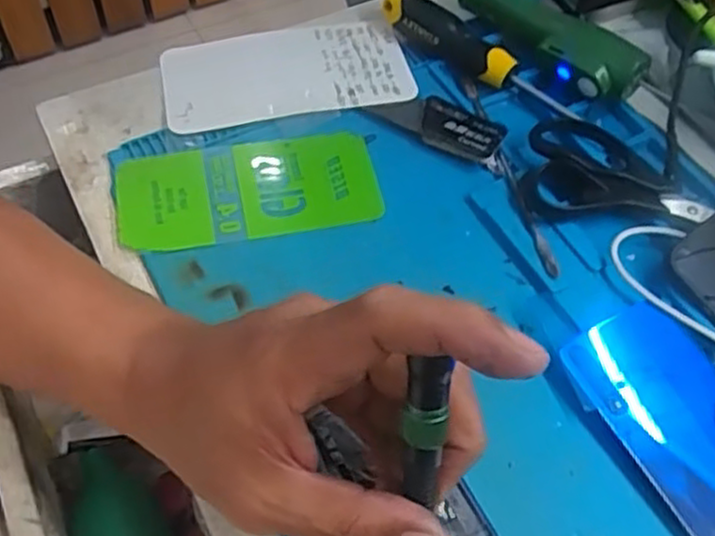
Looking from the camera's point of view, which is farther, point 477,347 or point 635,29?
point 635,29

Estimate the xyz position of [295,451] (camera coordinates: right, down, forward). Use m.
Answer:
(-0.022, 0.066, 0.261)

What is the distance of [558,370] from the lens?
1.223 ft

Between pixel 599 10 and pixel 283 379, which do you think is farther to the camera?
pixel 599 10

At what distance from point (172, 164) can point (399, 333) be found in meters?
0.269

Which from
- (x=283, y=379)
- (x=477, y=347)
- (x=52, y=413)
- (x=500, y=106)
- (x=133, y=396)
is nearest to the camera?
(x=477, y=347)

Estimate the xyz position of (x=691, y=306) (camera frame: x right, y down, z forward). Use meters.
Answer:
(0.180, 0.020, 0.400)

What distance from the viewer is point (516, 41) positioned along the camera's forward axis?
492mm

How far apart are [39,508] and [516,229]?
0.293m

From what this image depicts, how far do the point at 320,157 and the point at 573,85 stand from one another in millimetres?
170

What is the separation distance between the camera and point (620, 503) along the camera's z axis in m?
0.346

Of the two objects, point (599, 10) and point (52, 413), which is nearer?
point (52, 413)

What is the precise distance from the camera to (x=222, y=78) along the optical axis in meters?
0.484

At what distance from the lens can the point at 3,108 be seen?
1.591 metres

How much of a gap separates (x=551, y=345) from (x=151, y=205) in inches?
9.33

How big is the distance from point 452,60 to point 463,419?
31.5 centimetres

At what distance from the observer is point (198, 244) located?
41.3 centimetres

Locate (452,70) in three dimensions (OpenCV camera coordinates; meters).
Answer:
(0.064, -0.133, 0.497)

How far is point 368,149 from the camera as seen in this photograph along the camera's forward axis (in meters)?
0.462

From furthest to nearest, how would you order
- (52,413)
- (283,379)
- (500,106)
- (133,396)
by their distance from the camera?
(500,106) → (52,413) → (133,396) → (283,379)

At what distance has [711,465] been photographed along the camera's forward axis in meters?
0.354

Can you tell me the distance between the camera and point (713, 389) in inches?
14.82

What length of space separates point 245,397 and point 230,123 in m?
0.257
